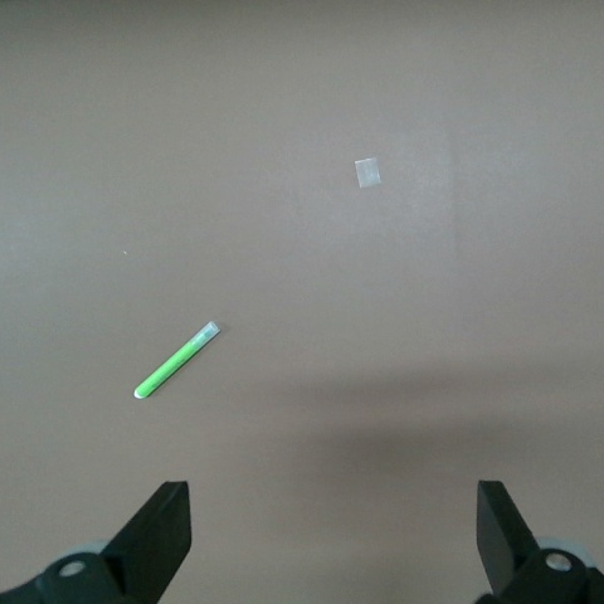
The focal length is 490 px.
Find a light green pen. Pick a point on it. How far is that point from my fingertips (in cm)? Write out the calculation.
Where the fingertips would meet: pixel (334, 491), depth: about 16.4 cm
Light green pen: pixel (178, 363), depth: about 58.0 cm
Forward = object depth - fingertip depth = 58.0 - 16.4 = 41.6 cm
Right of the fingertips: about -21.3 cm
Down from the fingertips: about 0.4 cm
Total distance = sqrt(forward^2 + right^2 + down^2) = sqrt(41.6^2 + (-21.3)^2 + 0.4^2) = 46.7 cm
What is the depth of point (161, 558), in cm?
12.9
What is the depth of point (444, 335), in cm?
54.9
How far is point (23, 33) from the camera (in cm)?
56.5
